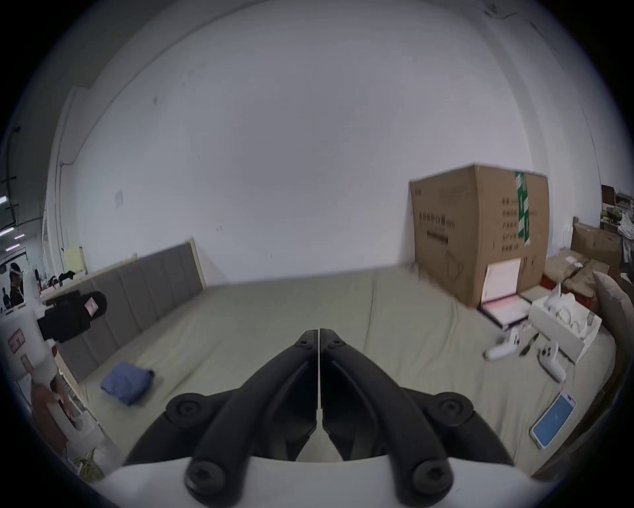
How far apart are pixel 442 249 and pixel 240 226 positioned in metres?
1.160

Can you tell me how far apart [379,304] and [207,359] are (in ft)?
2.168

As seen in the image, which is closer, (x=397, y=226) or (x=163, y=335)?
(x=163, y=335)

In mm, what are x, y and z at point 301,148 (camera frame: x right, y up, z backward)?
(-90, 629, -1003)

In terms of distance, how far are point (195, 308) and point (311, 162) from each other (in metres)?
1.074

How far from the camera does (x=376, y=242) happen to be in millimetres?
1105

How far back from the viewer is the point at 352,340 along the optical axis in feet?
1.711

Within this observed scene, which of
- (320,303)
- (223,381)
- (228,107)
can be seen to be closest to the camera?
(223,381)

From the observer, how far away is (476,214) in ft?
1.486

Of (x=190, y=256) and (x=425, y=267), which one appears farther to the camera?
(x=190, y=256)

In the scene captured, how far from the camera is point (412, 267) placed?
1.017 m

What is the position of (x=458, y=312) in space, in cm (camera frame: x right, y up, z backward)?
(49.9, -20.4, -51.6)

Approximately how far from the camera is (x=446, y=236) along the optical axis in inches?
26.69

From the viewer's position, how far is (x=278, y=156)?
1.025 meters

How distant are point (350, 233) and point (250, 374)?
90.2 cm

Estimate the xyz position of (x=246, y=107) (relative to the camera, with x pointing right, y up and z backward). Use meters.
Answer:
(-0.469, 0.976, -0.945)

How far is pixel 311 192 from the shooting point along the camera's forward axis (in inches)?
41.96

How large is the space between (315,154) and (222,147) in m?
0.642

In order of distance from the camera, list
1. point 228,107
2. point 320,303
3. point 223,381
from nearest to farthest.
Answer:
1. point 223,381
2. point 320,303
3. point 228,107

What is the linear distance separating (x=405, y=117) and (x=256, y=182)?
3.386 ft

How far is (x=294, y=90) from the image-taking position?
0.897m

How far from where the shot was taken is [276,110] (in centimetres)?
94.5

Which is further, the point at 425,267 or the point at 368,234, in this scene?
the point at 368,234
